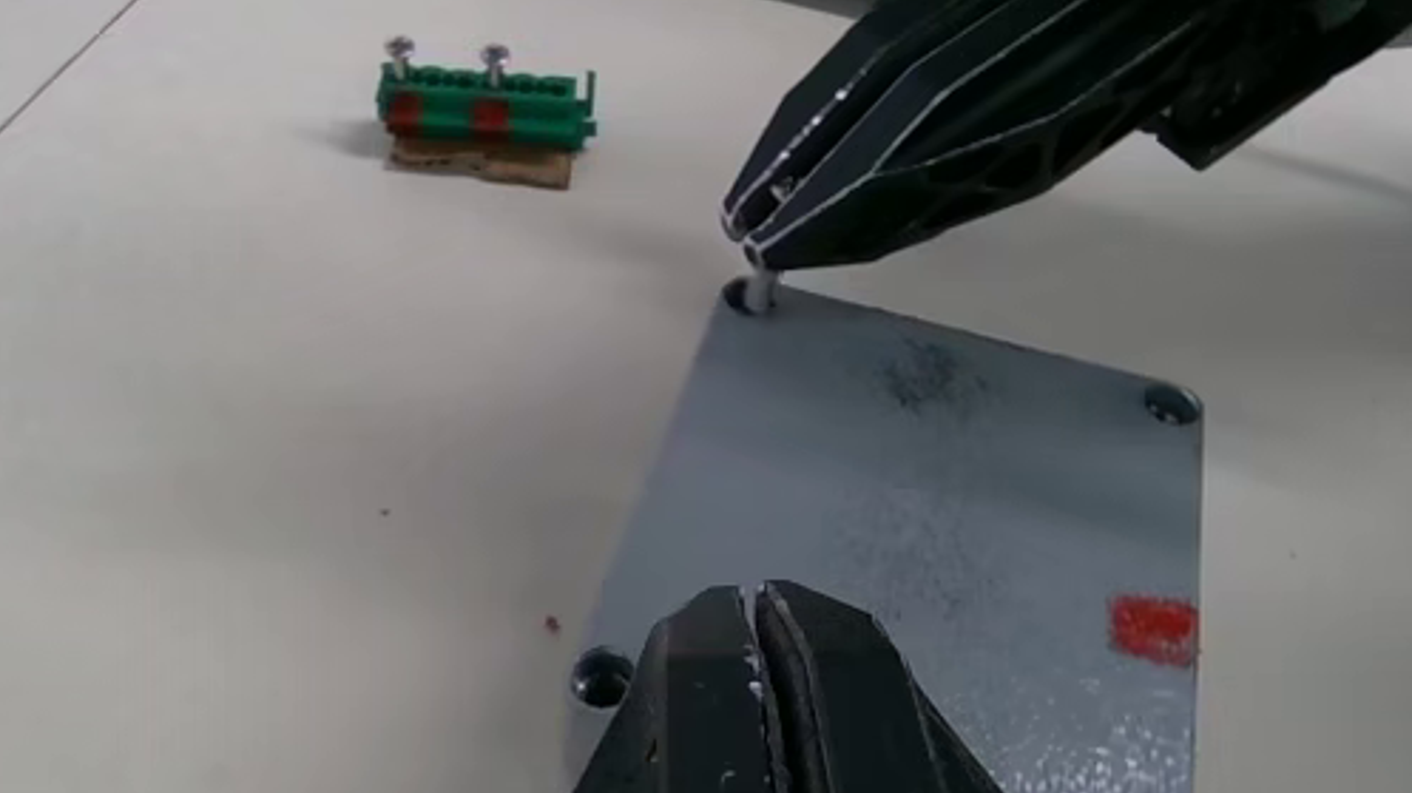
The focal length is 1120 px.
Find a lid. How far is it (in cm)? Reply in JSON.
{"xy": [958, 564], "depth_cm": 13.8}
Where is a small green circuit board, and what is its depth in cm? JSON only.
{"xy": [481, 112], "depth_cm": 25.2}
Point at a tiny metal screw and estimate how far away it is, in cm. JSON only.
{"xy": [754, 288], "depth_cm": 16.2}
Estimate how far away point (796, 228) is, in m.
0.155
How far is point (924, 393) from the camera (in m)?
0.151
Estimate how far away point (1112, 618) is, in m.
0.135
